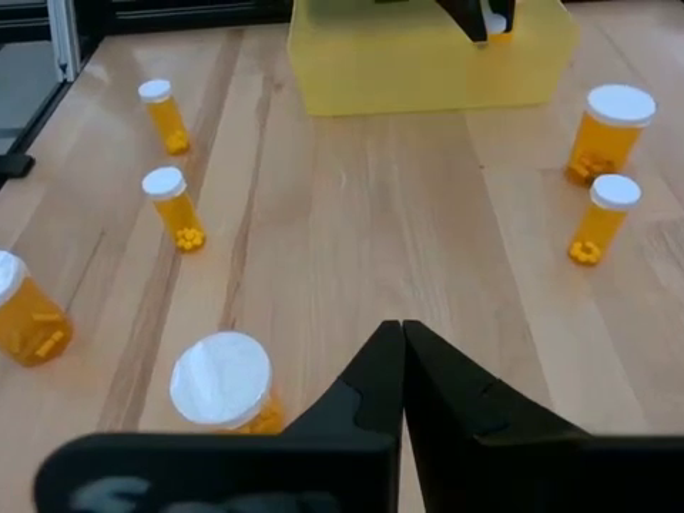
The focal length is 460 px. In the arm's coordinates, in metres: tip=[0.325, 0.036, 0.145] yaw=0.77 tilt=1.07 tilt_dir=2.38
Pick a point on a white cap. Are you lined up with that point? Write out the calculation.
White cap: at (224, 372)
Going straight down, the gripper lands at: (402, 500)
Error right in the image ≈ -0.077 m
Error up in the image ≈ 0.038 m
Image right, in the arm's axes = (cos(yaw), sin(yaw)) = (cos(0.77), sin(0.77)) = (0.718, 0.696)
Image up, in the arm's axes = (-sin(yaw), cos(yaw)) = (-0.696, 0.718)
Move = error right × image right + error up × image up = -0.077 × (0.718, 0.696) + 0.038 × (-0.696, 0.718) = (-0.082, -0.026) m
Goal = tip + move = (0.325, 0.036) + (-0.082, -0.026) = (0.243, 0.010) m
Distance to move = √((-0.082)² + (-0.026)²) = 0.086 m
Lined up (within 0.02 m)? 0.086 ≥ 0.02, so no
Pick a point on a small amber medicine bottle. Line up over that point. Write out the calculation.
Small amber medicine bottle: at (616, 190)
Going straight down, the gripper lands at: (402, 500)
Error right in the image ≈ 0.137 m
Error up in the image ≈ 0.150 m
Image right, in the arm's axes = (cos(yaw), sin(yaw)) = (cos(0.77), sin(0.77)) = (0.718, 0.696)
Image up, in the arm's axes = (-sin(yaw), cos(yaw)) = (-0.696, 0.718)
Move = error right × image right + error up × image up = 0.137 × (0.718, 0.696) + 0.150 × (-0.696, 0.718) = (-0.006, 0.203) m
Goal = tip + move = (0.325, 0.036) + (-0.006, 0.203) = (0.319, 0.239) m
Distance to move = √((-0.006)² + 0.203²) = 0.203 m
Already lined up (within 0.02 m)? 0.203 ≥ 0.02, so no
